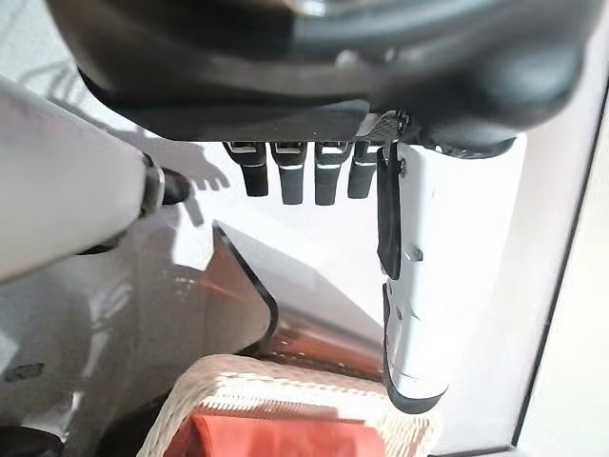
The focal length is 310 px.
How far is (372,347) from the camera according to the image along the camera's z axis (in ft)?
1.339

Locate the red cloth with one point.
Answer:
(275, 436)

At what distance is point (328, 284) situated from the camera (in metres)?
0.807

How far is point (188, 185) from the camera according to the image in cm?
59.9

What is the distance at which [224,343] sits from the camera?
651 millimetres

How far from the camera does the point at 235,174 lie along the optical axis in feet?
2.137

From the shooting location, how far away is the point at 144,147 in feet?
1.820

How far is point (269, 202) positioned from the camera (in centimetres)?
69.9

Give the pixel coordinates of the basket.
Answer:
(284, 390)
